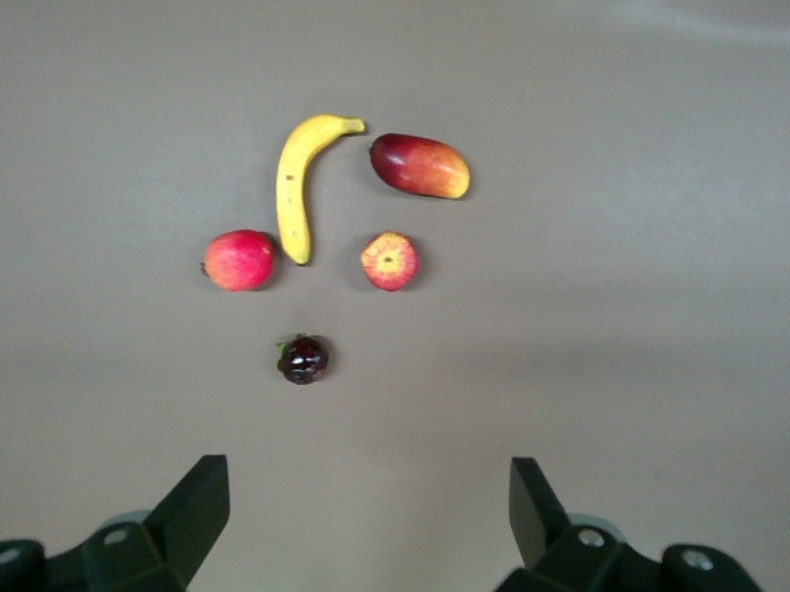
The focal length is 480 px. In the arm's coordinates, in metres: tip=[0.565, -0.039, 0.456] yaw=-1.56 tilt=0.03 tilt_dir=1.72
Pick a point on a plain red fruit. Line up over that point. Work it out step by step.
Plain red fruit: pixel (240, 258)
Where the gripper would land: (403, 315)
Offset right in the image ~ -0.187 m
Offset up in the image ~ 0.078 m
Image right, in the arm's axes = (cos(yaw), sin(yaw)) = (cos(-1.56), sin(-1.56)) = (0.011, -1.000)
Image up, in the arm's axes = (-sin(yaw), cos(yaw)) = (1.000, 0.011)
Move = offset right * image right + offset up * image up = -0.187 * (0.011, -1.000) + 0.078 * (1.000, 0.011) = (0.076, 0.188) m
Goal = tip + move = (0.565, -0.039) + (0.076, 0.188) = (0.641, 0.149) m
Distance to move = sqrt(0.076**2 + 0.188**2) = 0.203 m
Lined up before moving (within 0.02 m)? 0.203 >= 0.02, so no
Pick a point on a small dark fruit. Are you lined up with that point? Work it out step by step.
Small dark fruit: pixel (303, 363)
Where the gripper would land: (403, 315)
Offset right in the image ~ -0.123 m
Offset up in the image ~ -0.052 m
Image right, in the arm's axes = (cos(yaw), sin(yaw)) = (cos(-1.56), sin(-1.56)) = (0.011, -1.000)
Image up, in the arm's axes = (-sin(yaw), cos(yaw)) = (1.000, 0.011)
Move = offset right * image right + offset up * image up = -0.123 * (0.011, -1.000) + (-0.052) * (1.000, 0.011) = (-0.053, 0.122) m
Goal = tip + move = (0.565, -0.039) + (-0.053, 0.122) = (0.512, 0.083) m
Distance to move = sqrt((-0.053)**2 + 0.122**2) = 0.133 m
Lined up (within 0.02 m)? 0.133 >= 0.02, so no
